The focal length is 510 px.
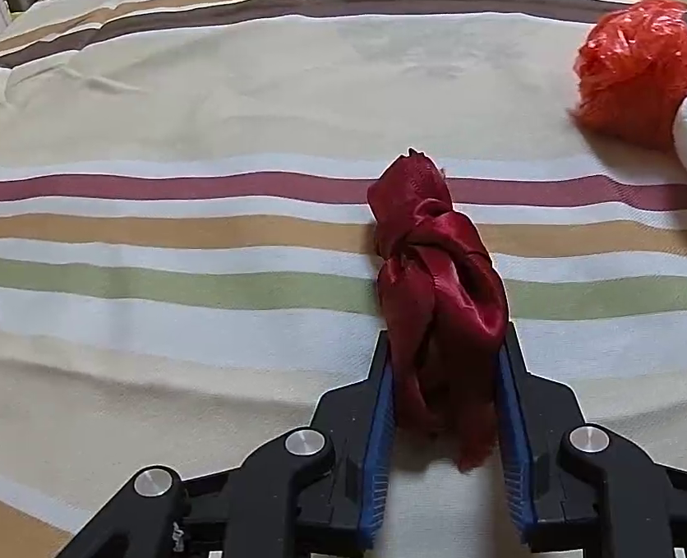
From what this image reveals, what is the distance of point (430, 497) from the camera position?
0.356 feet

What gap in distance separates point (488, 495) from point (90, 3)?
0.408 metres

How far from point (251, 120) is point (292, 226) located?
0.062m

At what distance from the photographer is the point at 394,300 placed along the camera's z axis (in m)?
0.110

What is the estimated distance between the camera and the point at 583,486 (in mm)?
67

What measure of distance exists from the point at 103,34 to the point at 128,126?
124 millimetres

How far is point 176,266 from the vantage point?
0.156 meters

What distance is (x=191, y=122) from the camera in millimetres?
200

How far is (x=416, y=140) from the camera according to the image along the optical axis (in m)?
0.175

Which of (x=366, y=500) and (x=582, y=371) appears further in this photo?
(x=582, y=371)

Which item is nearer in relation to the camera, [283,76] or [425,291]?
[425,291]

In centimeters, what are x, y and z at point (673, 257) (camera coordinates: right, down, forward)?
(10.0, -0.5, 13.1)

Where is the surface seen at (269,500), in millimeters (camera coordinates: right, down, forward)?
(-12, 33, 69)

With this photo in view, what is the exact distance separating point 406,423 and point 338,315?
0.124 ft

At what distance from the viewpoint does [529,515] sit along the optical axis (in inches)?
2.57

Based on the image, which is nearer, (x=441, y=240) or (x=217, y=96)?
(x=441, y=240)

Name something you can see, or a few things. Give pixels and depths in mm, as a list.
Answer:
- crumpled dark red cloth [439,294]: 104 mm

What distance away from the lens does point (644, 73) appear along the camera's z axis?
0.137 meters
